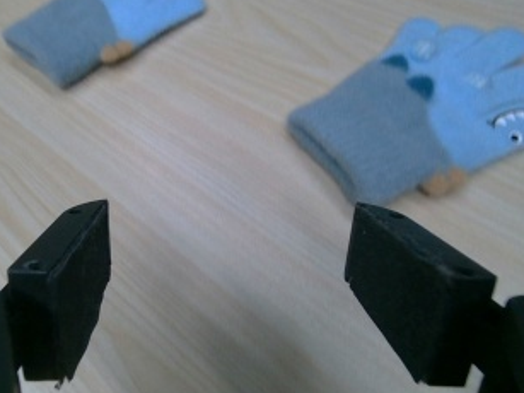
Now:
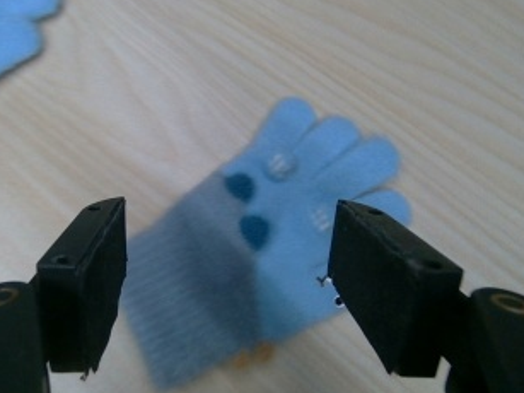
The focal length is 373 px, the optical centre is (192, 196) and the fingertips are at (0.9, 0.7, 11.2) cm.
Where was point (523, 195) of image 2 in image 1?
out of view
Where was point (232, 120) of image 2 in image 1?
[368, 39]
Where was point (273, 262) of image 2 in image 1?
[443, 111]
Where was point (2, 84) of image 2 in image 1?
[178, 31]
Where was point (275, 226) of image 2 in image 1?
[434, 89]
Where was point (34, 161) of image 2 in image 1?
[212, 73]
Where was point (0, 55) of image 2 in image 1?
[177, 9]
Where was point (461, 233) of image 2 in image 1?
out of view
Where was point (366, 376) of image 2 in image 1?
out of view
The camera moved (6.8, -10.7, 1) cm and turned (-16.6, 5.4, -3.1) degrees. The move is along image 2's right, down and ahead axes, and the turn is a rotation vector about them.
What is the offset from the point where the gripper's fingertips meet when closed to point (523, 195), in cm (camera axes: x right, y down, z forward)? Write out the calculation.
Match in image 1: out of view, so can't triangulate
Estimated depth ≈ 16.5 cm
Right of the camera ≈ 14.8 cm
Down from the camera ≈ 0.0 cm
Offset = (right, down, depth) - fingertips = (14.8, 0.0, 16.5) - (0.9, 0.7, 11.2) = (13.9, -0.7, 5.3) cm
Between the fingers? no
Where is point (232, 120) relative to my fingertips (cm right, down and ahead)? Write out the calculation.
Match in image 1: (368, 39)
Lens distortion: small
Without the rotation = (368, 39) rotated by (16.6, -5.4, 3.1) degrees = (366, -88)
Disparity in y = -88 - 120 = -208 px
Pixels from centre = -88 - 196 = -284 px
Depth = (focal length · move down - pixels from centre · move ahead) / disparity = (373 · (-10.7) - (-284) · 1) / (-208) = (-3991.1 - (-284)) / (-208) = -3707.1 / (-208) = 17.8 cm
Right of the camera = (x - centre x) · depth / focal length = (232 - 192) · 17.8 / 373 = 1.9 cm
Down from the camera = (y - centre y) · depth / focal length = (120 - 196) · 17.8 / 373 = -3.6 cm
Offset = (right, down, depth) - fingertips = (1.9, -3.6, 17.8) - (0.9, 0.7, 11.2) = (1.0, -4.3, 6.6) cm
Between the fingers? no
